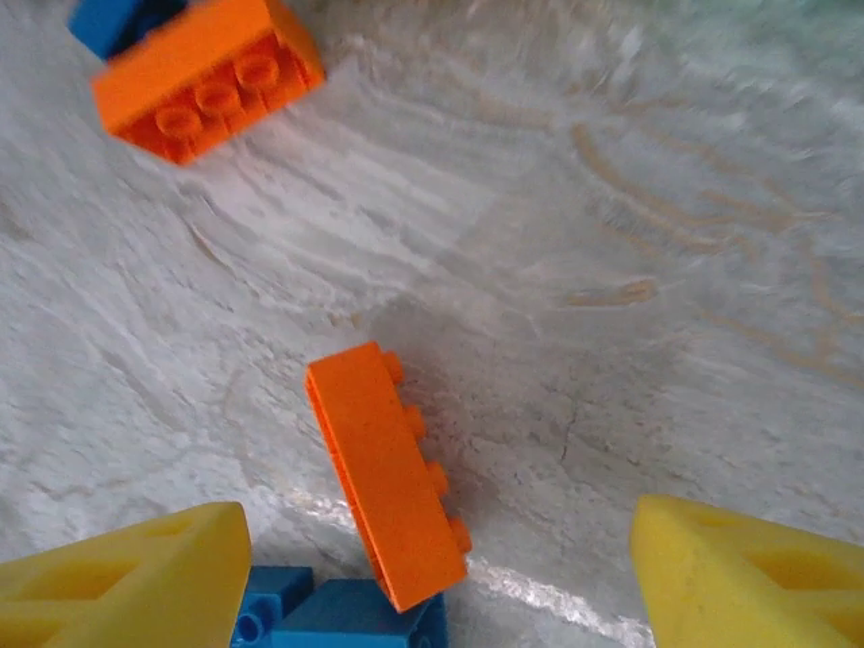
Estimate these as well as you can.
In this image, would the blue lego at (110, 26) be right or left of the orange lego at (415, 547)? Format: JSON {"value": "left"}
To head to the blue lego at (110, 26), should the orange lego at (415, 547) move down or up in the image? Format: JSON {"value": "up"}
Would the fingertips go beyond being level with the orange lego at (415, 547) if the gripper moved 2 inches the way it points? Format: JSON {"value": true}
